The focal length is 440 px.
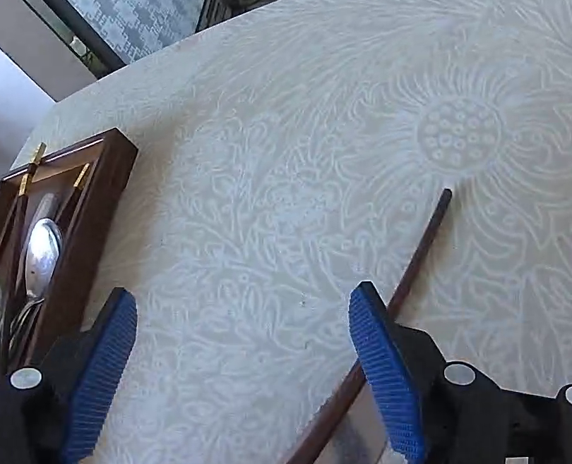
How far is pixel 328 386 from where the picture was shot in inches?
6.69

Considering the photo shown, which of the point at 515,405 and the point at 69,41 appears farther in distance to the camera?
the point at 69,41

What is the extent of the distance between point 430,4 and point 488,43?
0.062 m

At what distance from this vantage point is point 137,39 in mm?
1037

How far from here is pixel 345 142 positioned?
0.230 m

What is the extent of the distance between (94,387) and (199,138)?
232 mm

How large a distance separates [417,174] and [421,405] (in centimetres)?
14.1

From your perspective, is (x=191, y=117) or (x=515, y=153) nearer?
(x=515, y=153)

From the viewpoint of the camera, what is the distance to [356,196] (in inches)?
8.25

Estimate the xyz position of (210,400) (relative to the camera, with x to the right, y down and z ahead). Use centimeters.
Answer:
(-3.3, 7.9, 18.8)

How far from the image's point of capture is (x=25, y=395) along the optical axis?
0.220 ft

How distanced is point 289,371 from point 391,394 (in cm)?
9.7

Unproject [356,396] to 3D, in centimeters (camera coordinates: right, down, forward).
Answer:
(2.9, 6.6, 16.2)

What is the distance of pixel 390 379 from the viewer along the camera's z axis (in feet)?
0.296

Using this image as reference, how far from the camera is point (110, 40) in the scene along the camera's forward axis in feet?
3.038

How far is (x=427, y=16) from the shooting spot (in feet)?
0.820

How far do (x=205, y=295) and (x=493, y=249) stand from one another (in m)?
0.141

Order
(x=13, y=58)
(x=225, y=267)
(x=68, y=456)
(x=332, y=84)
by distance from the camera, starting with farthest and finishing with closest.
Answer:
(x=13, y=58), (x=332, y=84), (x=225, y=267), (x=68, y=456)

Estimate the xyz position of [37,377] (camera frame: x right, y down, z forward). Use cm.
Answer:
(-4.8, 3.1, 7.2)

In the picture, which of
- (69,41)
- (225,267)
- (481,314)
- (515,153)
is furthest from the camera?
(69,41)

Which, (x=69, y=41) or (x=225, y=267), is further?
(x=69, y=41)

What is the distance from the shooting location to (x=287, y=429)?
0.548 feet

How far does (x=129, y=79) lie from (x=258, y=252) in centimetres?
28.2
